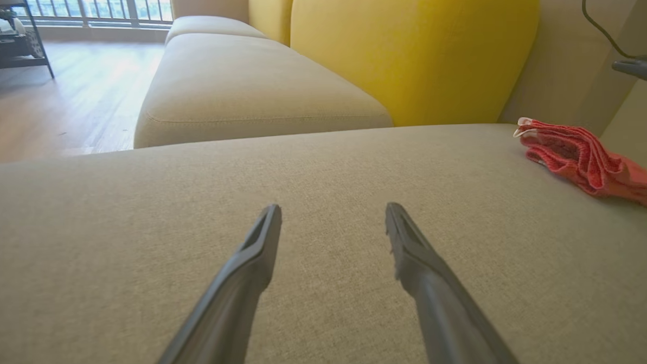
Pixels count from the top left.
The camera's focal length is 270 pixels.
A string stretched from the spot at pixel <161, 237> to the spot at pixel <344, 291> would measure thirteen centimetres.
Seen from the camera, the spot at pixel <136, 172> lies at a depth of twenty-five centimetres.
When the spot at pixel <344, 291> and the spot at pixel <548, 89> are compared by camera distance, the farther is the spot at pixel <548, 89>.
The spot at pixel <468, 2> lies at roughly fifty-two centimetres from the camera.
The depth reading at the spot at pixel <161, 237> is nineteen centimetres.
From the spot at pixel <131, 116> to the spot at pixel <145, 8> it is two hundred thirty-eight centimetres.
